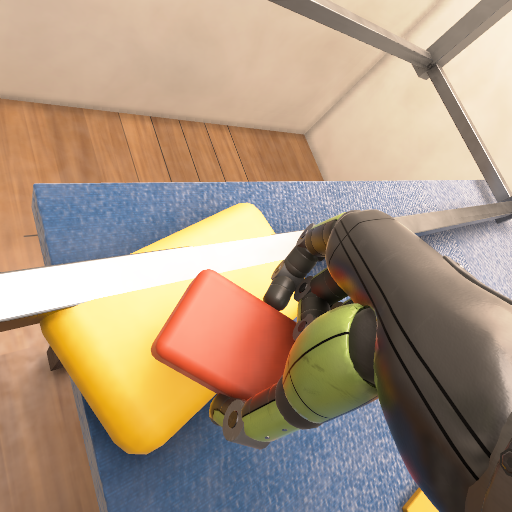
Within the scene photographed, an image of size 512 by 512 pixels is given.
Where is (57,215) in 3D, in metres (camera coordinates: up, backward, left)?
(0.033, -0.276, 0.163)

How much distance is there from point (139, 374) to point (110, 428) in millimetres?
37

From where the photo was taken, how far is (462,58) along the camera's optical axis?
1221 mm

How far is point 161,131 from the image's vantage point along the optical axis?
51.17 inches

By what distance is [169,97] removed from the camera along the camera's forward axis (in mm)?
1240

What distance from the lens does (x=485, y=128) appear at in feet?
3.929

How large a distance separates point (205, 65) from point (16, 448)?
1211mm

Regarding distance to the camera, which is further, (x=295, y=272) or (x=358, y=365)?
(x=295, y=272)

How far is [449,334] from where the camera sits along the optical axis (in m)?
0.073

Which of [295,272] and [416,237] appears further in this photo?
[295,272]

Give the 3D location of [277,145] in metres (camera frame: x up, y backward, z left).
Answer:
(0.549, -1.670, -0.107)

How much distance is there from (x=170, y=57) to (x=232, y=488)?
3.876ft

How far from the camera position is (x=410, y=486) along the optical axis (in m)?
0.376

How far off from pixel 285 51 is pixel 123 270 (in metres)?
1.257

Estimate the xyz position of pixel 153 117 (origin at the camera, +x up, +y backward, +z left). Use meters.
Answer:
(0.537, -1.304, 0.397)

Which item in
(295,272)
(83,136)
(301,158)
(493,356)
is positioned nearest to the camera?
(493,356)

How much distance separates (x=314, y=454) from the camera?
1.064 ft

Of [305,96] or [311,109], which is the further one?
[311,109]

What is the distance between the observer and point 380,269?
100mm

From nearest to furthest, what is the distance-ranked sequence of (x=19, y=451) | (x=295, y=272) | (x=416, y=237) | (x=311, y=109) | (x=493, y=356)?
(x=493, y=356), (x=416, y=237), (x=295, y=272), (x=19, y=451), (x=311, y=109)

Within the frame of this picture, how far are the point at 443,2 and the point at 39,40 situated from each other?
53.66 inches

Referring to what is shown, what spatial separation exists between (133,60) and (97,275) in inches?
41.70

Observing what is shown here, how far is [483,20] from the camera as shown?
81.6 cm
